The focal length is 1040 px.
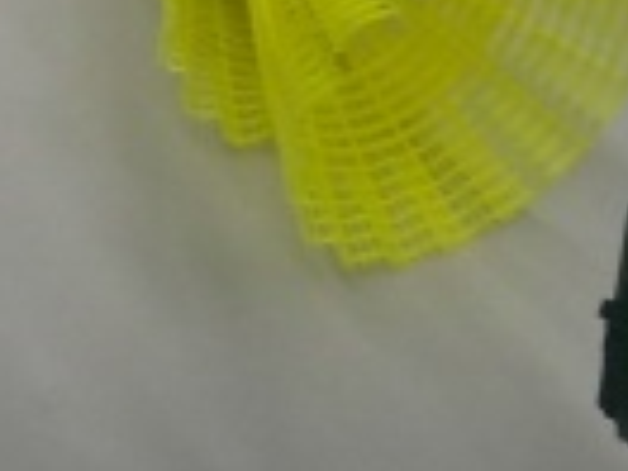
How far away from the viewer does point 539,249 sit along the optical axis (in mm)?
178

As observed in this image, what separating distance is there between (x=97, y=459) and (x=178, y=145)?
0.197ft

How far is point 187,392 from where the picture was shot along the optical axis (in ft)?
0.49

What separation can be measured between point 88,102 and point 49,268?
37 mm

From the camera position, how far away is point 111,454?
14.0 centimetres

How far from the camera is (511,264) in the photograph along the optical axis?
0.17 meters

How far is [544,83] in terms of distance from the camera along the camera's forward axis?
178 millimetres

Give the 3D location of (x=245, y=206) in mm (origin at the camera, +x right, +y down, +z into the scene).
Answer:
(-12, -5, 171)

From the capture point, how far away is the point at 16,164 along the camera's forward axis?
0.551 ft

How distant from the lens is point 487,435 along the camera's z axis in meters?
0.15

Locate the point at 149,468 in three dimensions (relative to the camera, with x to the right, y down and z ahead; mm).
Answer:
(-23, 32, 140)

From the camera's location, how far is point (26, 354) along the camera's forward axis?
0.15 meters

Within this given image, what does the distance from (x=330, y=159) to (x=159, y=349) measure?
4.3 cm

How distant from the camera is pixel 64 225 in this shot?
0.532 ft

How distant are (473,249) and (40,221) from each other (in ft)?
0.23

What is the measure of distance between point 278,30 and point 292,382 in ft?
0.17

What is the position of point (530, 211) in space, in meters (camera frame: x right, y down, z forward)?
(0.036, -0.004, 0.182)

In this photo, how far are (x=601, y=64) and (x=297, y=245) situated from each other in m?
0.06
